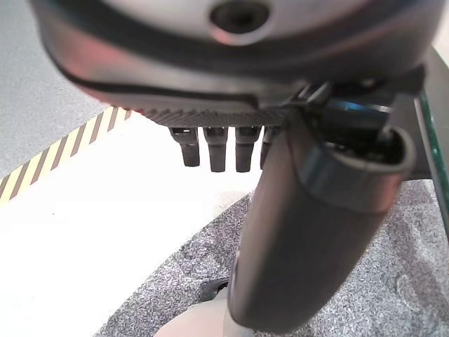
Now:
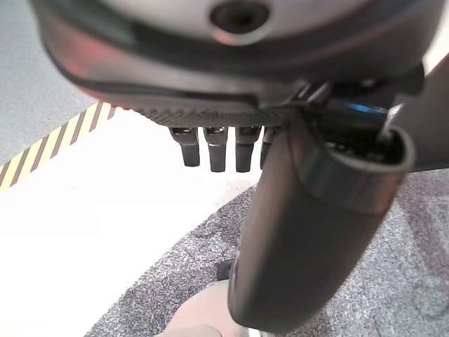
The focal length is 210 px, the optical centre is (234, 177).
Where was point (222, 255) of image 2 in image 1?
[206, 275]
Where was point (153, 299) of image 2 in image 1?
[137, 327]
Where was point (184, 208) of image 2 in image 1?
[167, 229]
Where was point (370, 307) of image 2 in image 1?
[356, 321]
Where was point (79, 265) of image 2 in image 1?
[59, 295]
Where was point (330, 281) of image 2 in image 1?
on the gripper
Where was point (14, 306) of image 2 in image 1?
out of view
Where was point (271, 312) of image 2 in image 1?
on the gripper
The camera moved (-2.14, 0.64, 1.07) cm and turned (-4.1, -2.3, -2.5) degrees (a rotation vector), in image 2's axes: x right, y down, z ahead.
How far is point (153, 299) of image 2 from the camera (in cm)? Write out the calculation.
In image 1: (137, 327)
Lens distortion: small
Without the rotation = (137, 327) rotated by (4.1, 2.3, 2.5) degrees = (145, 299)
Disparity in x = 145 - 153 = -8 px, too small to triangulate
Depth by eye ≈ 42.2 cm
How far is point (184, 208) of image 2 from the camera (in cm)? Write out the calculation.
In image 1: (167, 229)
Lens distortion: small
Without the rotation = (167, 229) rotated by (4.1, 2.3, 2.5) degrees = (175, 210)
Disparity in x = 175 - 184 = -9 px, too small to triangulate
Depth by eye ≈ 48.4 cm
